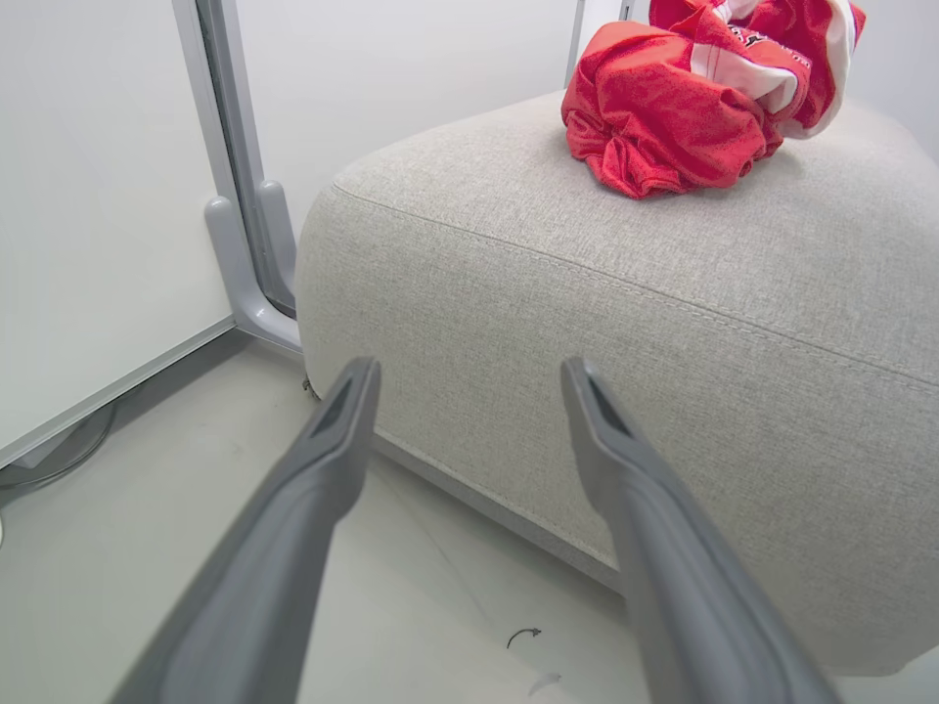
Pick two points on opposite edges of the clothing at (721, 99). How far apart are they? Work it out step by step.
Actual size ≈ 19.6 cm
Edge pixels: (562, 99), (842, 99)
Apparent size = 842 - 562 = 280 px
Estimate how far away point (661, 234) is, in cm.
30.0
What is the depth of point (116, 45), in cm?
43.5
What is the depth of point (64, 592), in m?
0.432
